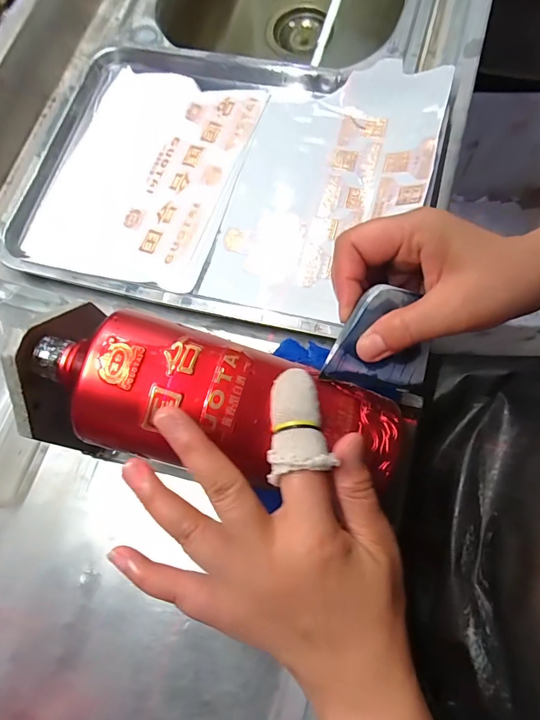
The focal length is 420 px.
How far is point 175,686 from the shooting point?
280 millimetres

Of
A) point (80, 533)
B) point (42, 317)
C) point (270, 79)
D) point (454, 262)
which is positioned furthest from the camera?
point (270, 79)

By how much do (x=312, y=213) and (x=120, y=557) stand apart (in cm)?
32.9

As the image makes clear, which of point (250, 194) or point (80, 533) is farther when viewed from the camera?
point (250, 194)

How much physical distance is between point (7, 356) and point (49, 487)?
15.5cm

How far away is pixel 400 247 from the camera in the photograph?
22.6cm

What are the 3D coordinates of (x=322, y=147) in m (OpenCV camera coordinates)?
(0.053, -0.206, 0.432)

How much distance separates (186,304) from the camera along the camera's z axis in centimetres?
36.9

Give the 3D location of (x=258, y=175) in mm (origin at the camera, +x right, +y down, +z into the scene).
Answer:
(-10, -176, 428)

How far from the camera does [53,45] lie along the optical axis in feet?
1.73

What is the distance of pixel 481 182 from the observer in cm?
116.3

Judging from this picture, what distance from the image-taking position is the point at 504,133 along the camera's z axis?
1.04 meters

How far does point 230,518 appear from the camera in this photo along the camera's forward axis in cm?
19.3

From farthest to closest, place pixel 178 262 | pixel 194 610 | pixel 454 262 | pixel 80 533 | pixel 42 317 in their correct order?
pixel 178 262
pixel 80 533
pixel 42 317
pixel 454 262
pixel 194 610

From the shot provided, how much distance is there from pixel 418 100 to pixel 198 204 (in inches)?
9.15

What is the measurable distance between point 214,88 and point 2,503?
17.81 inches

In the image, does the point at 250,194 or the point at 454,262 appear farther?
the point at 250,194

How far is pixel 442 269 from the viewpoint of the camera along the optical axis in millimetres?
226

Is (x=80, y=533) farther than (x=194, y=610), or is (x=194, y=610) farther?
(x=80, y=533)

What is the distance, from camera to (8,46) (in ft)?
1.55

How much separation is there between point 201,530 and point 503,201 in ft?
4.18

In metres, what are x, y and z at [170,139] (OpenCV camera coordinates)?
(-0.099, -0.219, 0.450)

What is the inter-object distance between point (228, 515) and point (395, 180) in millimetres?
342
